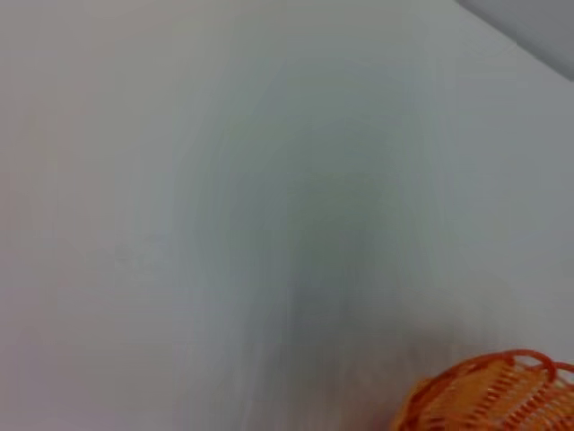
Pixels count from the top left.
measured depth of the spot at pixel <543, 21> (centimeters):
39.8
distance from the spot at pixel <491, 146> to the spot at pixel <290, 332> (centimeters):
20.7
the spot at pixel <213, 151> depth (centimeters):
23.9
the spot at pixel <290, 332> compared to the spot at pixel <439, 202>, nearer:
spot at pixel <290, 332>
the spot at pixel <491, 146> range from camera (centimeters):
36.1
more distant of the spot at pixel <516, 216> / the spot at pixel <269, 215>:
spot at pixel <516, 216>
